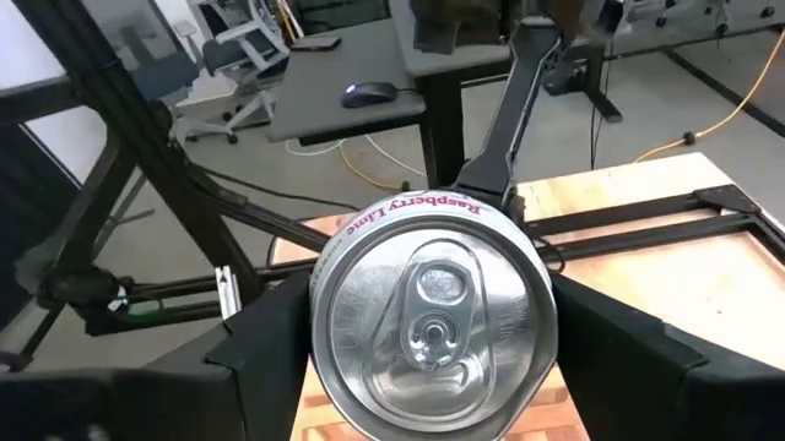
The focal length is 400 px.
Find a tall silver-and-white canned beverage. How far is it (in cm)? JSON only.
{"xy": [434, 308], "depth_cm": 8.8}
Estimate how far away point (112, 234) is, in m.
2.24
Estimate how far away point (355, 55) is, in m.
1.13
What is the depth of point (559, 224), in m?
0.61
